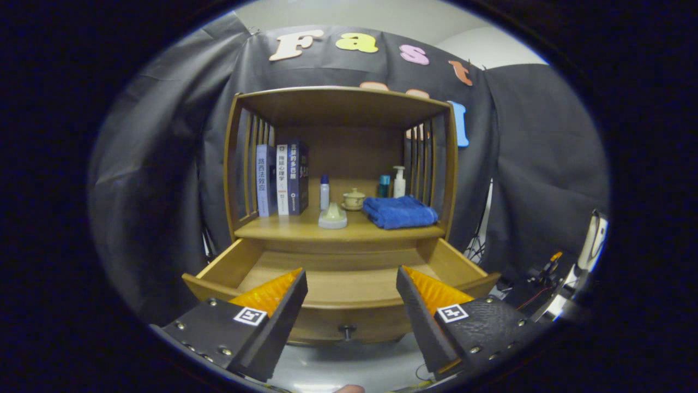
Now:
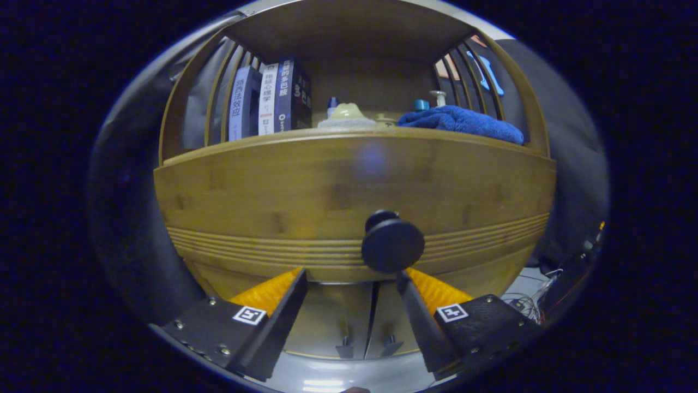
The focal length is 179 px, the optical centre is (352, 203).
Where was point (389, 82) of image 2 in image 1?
[365, 153]
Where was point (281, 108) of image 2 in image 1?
[292, 188]
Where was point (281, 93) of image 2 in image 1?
[292, 176]
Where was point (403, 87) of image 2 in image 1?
[376, 157]
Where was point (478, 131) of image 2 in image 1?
[397, 225]
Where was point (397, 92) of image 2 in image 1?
[371, 162]
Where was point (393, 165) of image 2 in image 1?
[348, 252]
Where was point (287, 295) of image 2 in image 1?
on the gripper
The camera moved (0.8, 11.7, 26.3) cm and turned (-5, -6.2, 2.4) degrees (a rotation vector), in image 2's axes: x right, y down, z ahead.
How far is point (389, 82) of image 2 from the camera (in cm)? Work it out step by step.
Match in image 1: (365, 153)
Lens distortion: too large to triangulate
Depth: about 40.7 cm
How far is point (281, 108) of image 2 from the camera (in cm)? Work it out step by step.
Match in image 1: (292, 188)
Lens distortion: too large to triangulate
Depth: about 28.2 cm
